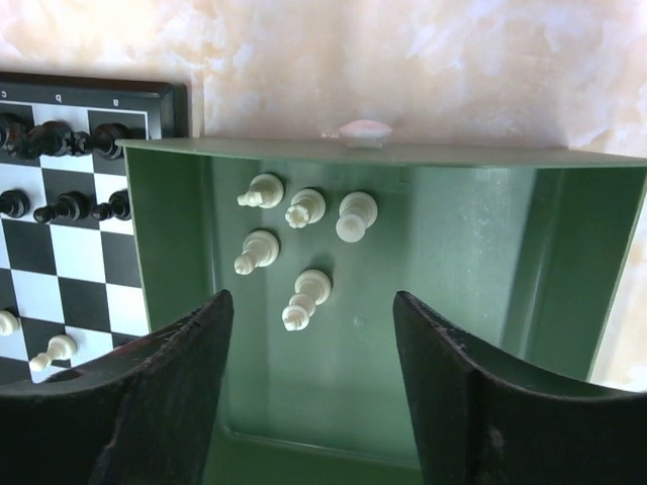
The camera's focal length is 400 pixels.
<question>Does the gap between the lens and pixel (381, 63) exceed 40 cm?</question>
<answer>No.</answer>
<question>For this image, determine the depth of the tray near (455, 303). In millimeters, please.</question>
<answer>208 mm.</answer>
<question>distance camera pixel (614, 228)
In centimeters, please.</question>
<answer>13.8 cm.</answer>
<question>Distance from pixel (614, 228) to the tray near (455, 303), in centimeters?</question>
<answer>8.5 cm.</answer>
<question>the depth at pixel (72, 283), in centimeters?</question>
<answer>23.0 cm.</answer>
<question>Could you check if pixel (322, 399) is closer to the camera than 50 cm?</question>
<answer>Yes.</answer>
